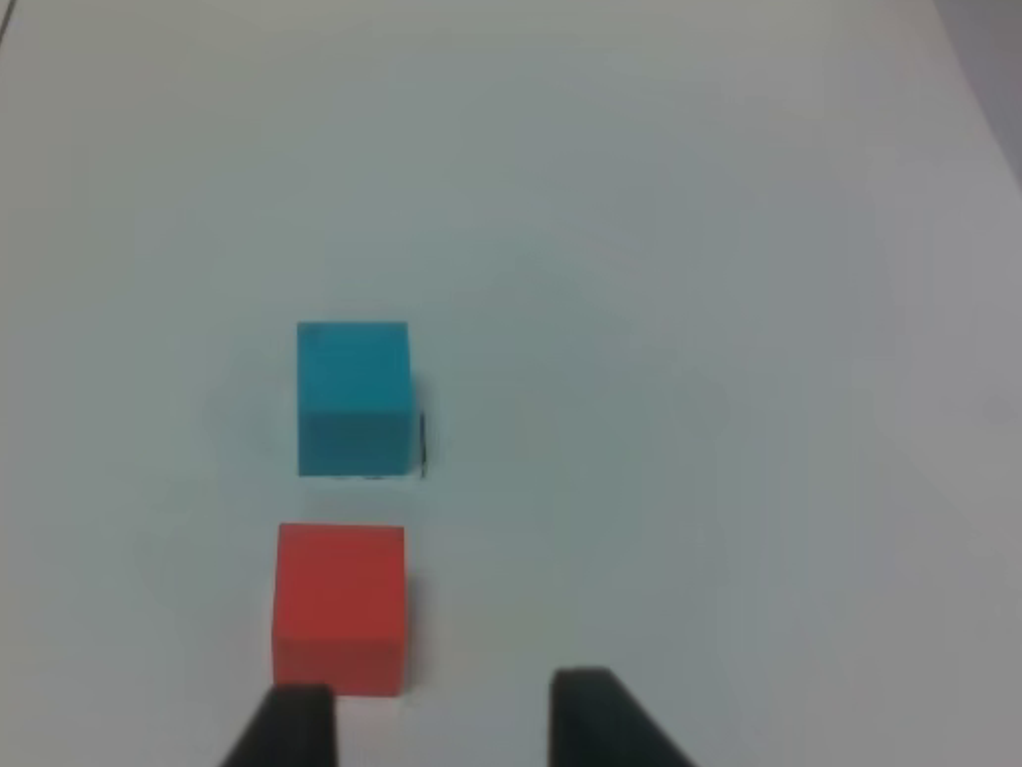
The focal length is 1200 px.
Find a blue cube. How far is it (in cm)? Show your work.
Position in the image: (351, 393)
Opposite edges: (358, 322), (358, 476)
Size in pixels = 476 - 322 = 154 px
Actual size ≈ 5.6 cm
Distance from the camera = focal length · actual size / size in pixels = 1200 · 5.6 / 154 = 43.6 cm
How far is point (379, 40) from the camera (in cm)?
61.0
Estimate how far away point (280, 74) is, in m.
0.59
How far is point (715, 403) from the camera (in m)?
0.47
